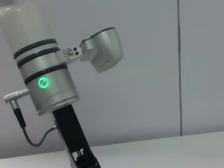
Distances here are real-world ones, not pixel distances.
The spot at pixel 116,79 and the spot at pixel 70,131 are 14.4 inches apart.
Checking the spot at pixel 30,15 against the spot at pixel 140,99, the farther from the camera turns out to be the spot at pixel 140,99.
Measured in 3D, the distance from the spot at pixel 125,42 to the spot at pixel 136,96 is 4.5 inches.
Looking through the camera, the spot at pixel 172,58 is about 32.0 inches away.
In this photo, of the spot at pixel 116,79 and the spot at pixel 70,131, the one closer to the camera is the spot at pixel 70,131.
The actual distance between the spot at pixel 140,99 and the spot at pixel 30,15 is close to 16.1 inches.
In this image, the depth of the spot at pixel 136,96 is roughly 32.3 inches.
